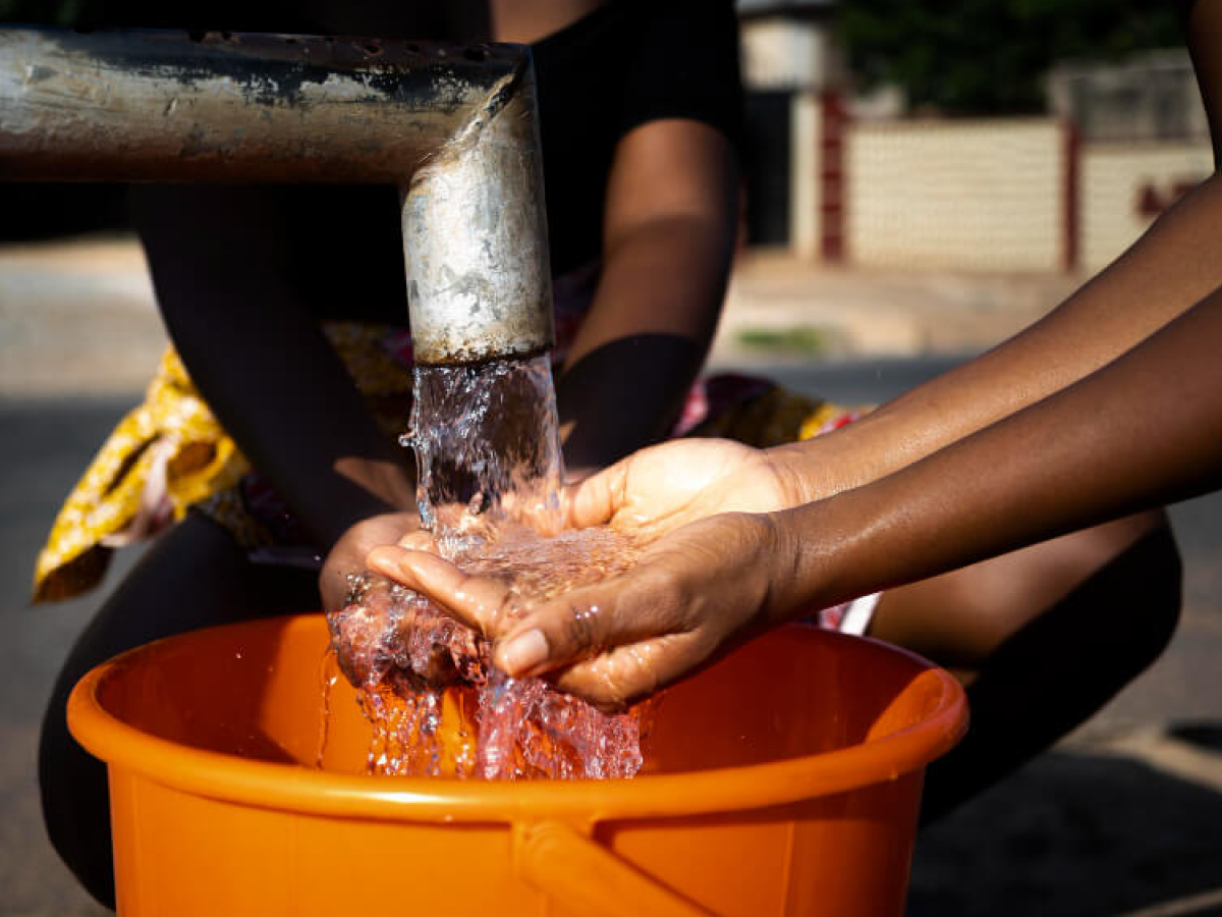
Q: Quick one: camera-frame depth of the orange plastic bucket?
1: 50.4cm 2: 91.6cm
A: 2
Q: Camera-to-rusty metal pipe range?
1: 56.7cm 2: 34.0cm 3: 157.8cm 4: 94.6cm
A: 4
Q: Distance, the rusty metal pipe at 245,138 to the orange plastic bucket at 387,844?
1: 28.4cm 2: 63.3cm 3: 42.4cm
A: 1
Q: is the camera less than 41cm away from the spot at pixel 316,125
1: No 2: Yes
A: 1
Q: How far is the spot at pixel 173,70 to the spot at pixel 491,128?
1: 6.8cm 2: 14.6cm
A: 2
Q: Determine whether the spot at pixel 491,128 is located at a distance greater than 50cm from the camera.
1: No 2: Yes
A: 2
